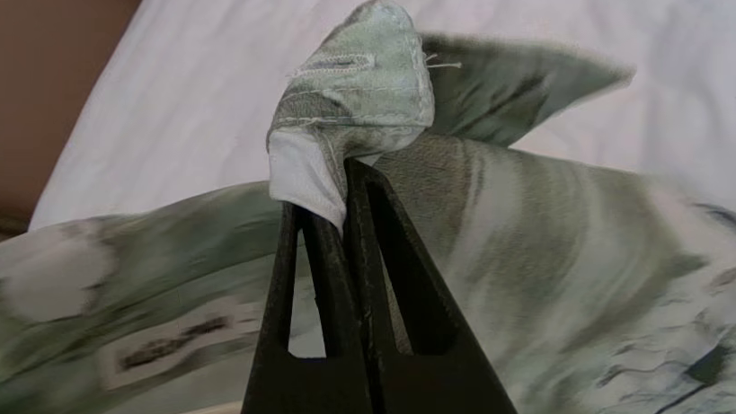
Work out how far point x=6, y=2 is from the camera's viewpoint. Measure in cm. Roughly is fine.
129 cm.
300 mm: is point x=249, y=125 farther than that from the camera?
Yes.
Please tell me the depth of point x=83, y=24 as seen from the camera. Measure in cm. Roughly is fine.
144 cm.
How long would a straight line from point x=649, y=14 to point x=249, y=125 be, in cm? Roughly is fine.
37 cm.
